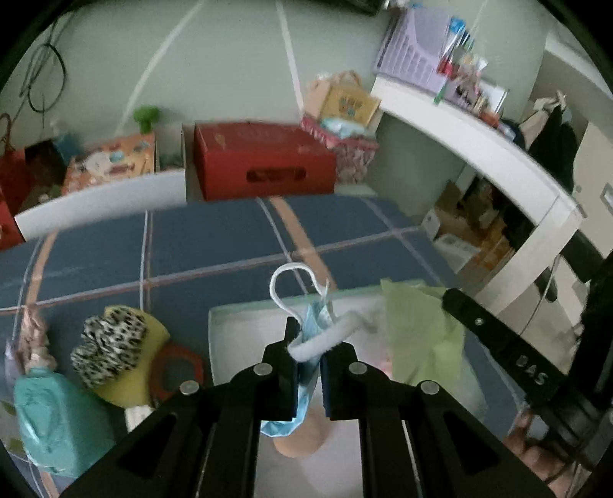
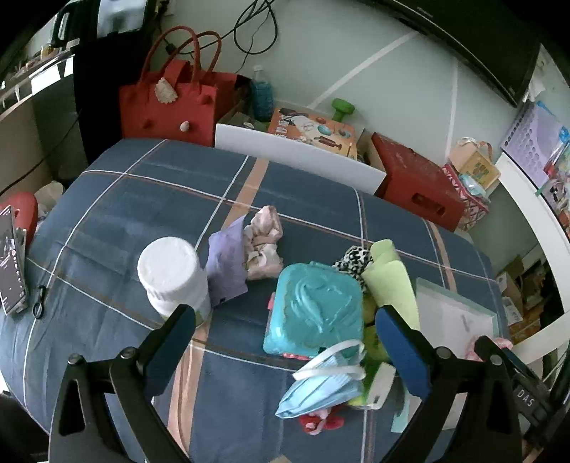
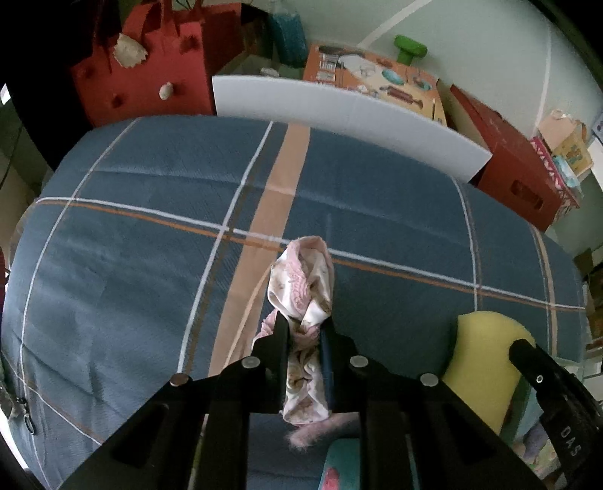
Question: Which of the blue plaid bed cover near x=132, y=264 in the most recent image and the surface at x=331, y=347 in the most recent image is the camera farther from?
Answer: Looks like the blue plaid bed cover near x=132, y=264 in the most recent image.

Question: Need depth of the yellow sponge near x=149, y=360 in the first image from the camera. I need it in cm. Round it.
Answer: 17 cm, roughly.

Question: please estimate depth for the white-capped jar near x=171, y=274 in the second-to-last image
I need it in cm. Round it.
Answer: Somewhere near 15 cm.

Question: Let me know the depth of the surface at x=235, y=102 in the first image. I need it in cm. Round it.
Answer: It's about 55 cm away.

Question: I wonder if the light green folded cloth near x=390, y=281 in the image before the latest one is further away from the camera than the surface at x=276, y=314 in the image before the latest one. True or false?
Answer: True.

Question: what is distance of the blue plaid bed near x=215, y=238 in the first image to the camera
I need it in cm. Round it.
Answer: Its depth is about 32 cm.

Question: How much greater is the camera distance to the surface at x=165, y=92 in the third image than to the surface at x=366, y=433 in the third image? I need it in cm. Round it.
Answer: Around 18 cm, I think.

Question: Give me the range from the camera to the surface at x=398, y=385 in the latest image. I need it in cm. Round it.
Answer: Approximately 7 cm.

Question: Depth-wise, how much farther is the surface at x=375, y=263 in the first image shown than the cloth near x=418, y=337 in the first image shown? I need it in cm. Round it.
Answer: Close to 20 cm.

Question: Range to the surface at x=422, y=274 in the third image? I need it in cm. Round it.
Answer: I'd say 18 cm.

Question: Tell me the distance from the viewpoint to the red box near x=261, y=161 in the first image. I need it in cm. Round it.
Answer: I'd say 48 cm.

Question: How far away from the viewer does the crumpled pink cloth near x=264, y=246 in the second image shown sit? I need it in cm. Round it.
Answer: It's about 27 cm away.

